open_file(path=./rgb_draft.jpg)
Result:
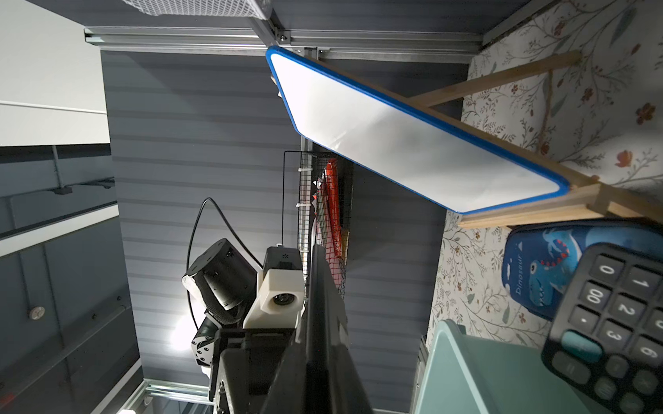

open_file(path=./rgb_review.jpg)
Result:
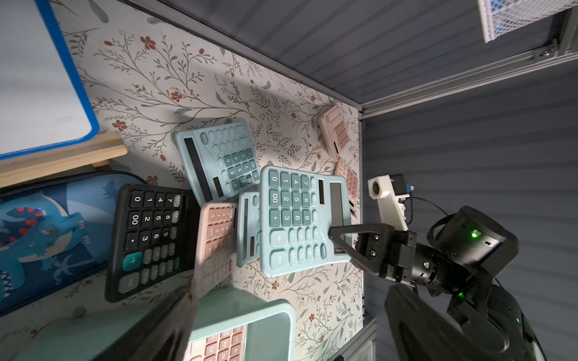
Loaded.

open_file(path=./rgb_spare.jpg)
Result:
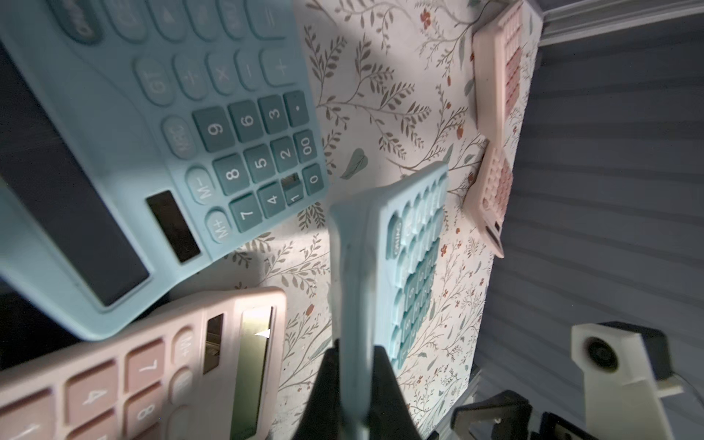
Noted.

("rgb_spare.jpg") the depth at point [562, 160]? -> Roughly 18.3 inches.
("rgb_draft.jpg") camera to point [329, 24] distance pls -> It's 22.2 inches away.
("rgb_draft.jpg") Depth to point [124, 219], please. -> Approximately 29.4 inches.
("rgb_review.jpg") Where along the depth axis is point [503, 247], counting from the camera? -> Looks like 9.6 inches.
